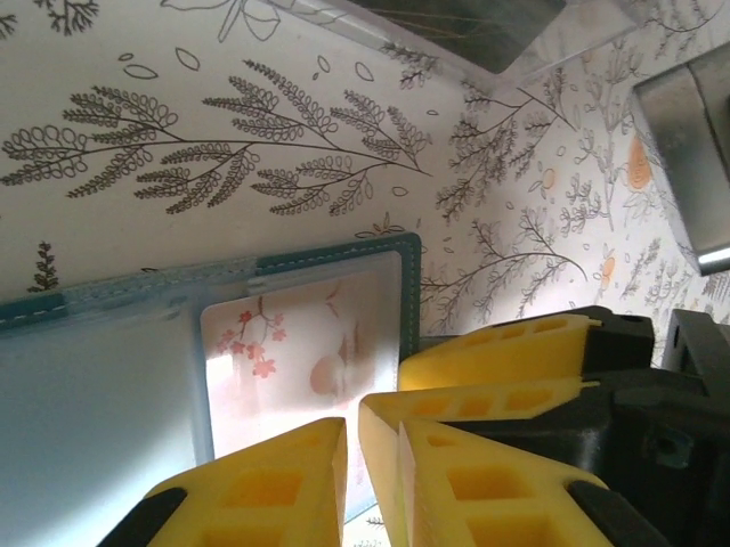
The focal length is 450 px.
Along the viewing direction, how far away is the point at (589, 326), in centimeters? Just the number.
12.8
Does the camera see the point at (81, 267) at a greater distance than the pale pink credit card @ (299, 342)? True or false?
false
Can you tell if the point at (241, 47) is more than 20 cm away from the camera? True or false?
false
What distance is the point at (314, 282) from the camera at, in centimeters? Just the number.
13.1
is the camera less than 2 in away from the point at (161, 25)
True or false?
false
